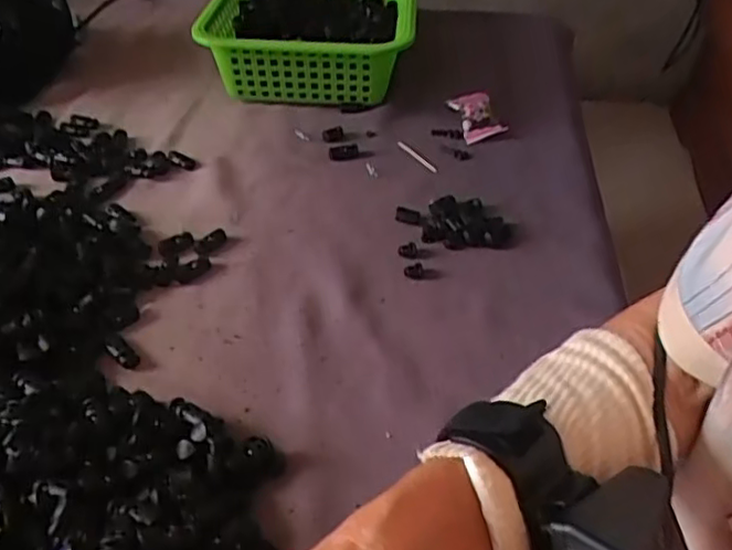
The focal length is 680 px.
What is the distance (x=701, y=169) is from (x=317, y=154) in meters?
1.277

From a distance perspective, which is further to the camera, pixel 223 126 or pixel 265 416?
pixel 223 126

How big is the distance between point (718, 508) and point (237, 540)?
23.4 cm

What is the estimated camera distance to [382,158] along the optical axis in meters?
0.659

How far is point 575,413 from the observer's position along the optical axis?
0.301 metres

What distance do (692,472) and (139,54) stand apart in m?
0.750

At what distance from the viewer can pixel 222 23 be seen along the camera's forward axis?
0.736 meters

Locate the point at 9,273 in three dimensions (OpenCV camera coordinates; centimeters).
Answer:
(-24.0, -0.1, 45.3)

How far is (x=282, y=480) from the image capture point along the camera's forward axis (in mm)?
381

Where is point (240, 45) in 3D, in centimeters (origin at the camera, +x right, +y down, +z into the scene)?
(-12.1, -21.9, 65.4)

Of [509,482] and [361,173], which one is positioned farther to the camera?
[361,173]

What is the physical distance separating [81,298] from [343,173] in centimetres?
26.5

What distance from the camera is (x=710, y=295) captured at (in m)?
0.297

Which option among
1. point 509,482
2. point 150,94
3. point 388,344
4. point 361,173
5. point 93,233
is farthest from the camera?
point 150,94

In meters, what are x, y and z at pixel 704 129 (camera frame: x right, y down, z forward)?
(0.773, -0.331, 1.598)

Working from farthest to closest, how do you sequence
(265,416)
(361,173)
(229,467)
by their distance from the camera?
(361,173) → (265,416) → (229,467)

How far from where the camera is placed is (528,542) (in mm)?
265

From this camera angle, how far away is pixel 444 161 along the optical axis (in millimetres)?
658

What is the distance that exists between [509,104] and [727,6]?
1.107m

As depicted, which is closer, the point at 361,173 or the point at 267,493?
the point at 267,493

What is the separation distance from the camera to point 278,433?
1.337 ft

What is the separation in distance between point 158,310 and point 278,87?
31.8cm

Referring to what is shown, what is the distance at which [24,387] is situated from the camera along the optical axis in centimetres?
38.5
